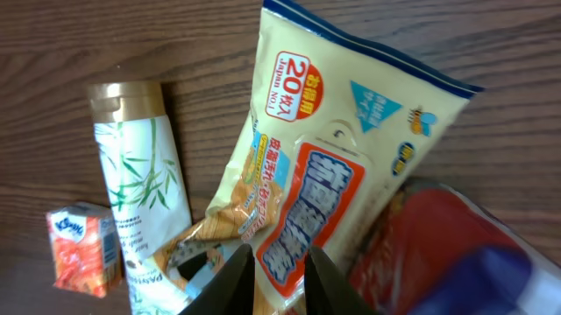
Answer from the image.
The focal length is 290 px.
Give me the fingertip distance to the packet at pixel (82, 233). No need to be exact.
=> ~21 cm
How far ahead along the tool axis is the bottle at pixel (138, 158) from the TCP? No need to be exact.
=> ~10 cm
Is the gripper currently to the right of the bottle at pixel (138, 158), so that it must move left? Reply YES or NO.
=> YES
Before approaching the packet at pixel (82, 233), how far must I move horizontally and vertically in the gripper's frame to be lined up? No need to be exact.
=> 16 cm left, 8 cm down
